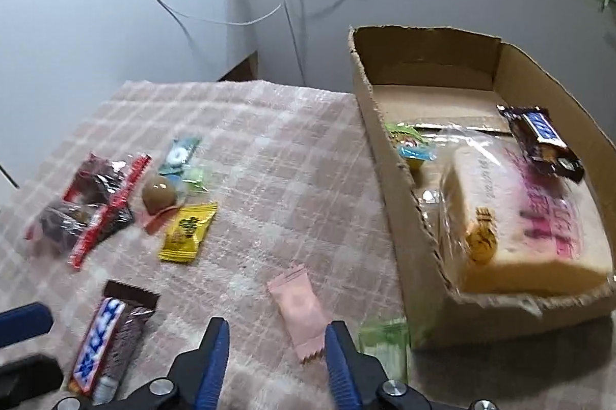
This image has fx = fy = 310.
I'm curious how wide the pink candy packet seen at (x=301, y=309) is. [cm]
2 centimeters
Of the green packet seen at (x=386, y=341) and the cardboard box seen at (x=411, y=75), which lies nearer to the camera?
the green packet
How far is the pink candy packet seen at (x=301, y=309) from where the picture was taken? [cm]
16 centimeters
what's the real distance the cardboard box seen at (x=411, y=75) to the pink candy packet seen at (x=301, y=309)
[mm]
247 millimeters
